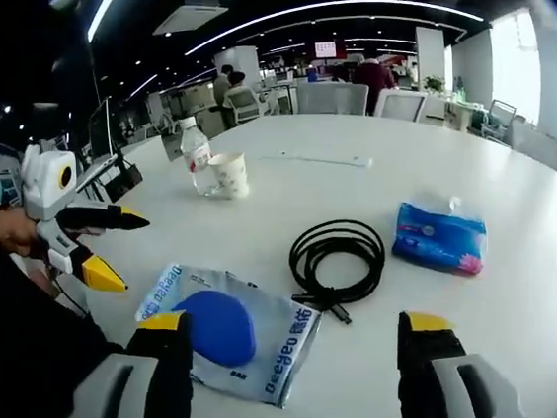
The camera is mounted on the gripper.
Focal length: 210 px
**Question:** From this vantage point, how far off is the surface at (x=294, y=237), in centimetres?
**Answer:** 30.3 cm

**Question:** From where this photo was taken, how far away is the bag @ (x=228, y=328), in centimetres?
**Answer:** 18.8 cm

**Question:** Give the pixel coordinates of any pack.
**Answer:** (x=440, y=238)

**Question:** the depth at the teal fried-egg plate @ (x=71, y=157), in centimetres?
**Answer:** not in frame

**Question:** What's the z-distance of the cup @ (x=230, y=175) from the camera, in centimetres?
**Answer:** 39.0 cm

